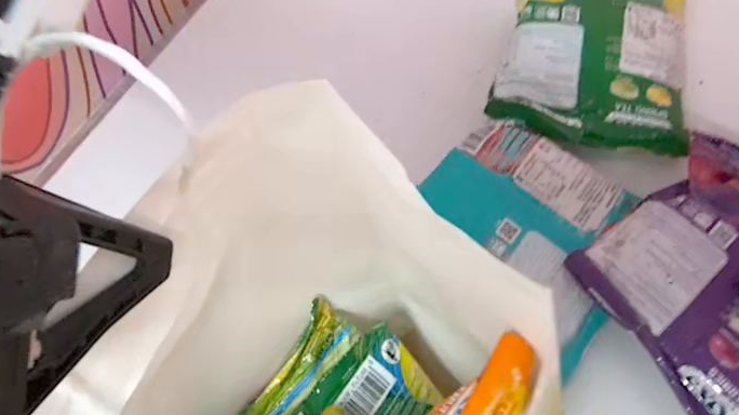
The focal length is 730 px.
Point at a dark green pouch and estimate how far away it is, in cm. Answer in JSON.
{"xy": [598, 62], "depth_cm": 52.6}
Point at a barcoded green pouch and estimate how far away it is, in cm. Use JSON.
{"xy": [362, 387], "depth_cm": 35.1}
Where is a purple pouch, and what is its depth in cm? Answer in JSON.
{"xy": [698, 297], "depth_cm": 41.1}
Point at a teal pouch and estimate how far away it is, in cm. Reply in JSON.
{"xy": [508, 197], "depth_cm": 47.7}
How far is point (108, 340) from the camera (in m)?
0.277
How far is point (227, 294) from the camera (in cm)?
32.8
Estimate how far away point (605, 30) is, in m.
0.536
